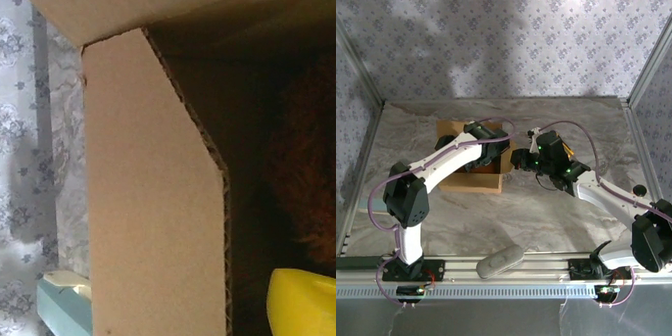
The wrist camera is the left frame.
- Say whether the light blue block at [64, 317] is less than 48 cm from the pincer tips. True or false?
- true
